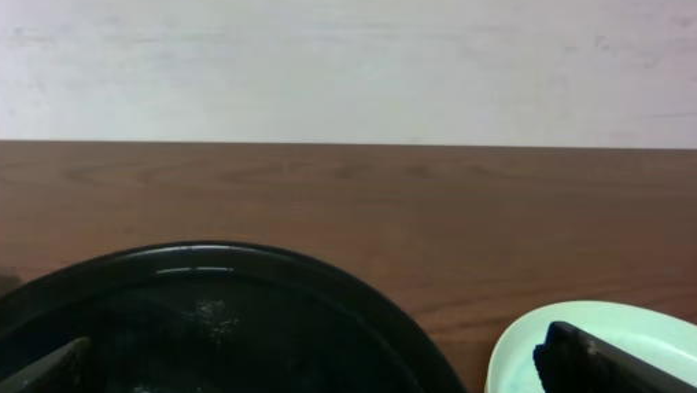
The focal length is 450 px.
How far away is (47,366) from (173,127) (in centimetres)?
56.4

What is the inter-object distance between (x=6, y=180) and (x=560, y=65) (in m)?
0.699

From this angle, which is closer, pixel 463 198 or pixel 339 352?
pixel 339 352

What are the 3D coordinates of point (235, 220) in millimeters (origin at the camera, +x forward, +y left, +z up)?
(442, 115, -24)

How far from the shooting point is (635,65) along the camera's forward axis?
60.2cm

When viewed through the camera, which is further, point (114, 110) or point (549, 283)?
point (114, 110)

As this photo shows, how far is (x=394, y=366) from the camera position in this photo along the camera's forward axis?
0.292 metres

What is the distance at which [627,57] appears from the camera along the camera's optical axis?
596 mm

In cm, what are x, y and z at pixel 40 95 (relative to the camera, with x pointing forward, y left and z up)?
(56.0, 41.3, 13.5)

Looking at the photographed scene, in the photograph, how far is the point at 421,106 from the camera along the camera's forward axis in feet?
1.998

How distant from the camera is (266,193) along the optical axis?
493mm

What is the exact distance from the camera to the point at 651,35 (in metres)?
0.584

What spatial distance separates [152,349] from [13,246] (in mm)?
211

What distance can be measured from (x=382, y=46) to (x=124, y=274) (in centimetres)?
40.2

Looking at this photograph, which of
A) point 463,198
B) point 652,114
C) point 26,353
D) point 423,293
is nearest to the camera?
point 26,353

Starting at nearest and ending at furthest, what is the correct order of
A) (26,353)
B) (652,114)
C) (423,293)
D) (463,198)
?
(26,353) < (423,293) < (463,198) < (652,114)

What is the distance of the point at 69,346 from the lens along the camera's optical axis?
8.2 centimetres

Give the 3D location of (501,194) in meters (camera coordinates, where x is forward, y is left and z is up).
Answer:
(0.520, -0.171, 0.002)

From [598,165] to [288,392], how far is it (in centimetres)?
51.1

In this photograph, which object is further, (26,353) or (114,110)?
(114,110)

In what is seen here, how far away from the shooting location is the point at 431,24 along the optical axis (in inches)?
21.99

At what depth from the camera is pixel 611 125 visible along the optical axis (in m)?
0.642

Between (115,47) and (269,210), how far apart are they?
0.300 metres
